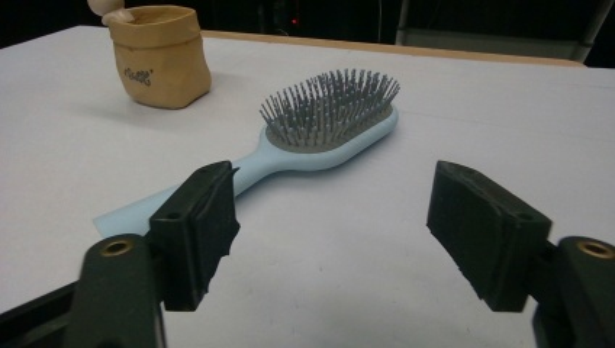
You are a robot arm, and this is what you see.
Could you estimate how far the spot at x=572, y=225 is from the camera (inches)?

6.6 in

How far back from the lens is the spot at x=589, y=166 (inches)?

8.1 in

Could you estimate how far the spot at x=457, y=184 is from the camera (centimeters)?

8.6 cm

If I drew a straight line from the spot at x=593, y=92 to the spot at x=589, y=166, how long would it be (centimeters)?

13.0 cm

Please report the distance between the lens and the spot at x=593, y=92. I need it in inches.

11.2 in

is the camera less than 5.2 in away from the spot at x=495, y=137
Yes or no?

no

